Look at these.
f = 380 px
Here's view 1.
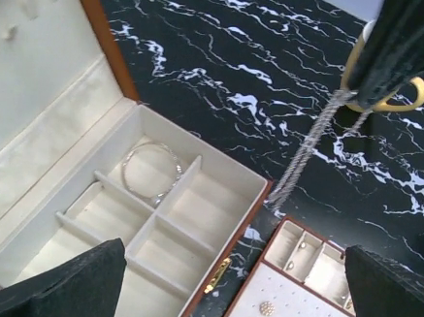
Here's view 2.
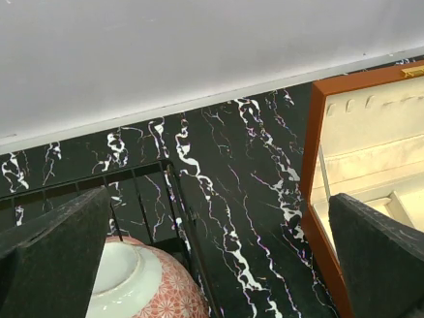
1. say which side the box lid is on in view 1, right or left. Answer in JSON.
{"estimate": "left"}
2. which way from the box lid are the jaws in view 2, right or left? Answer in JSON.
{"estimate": "left"}
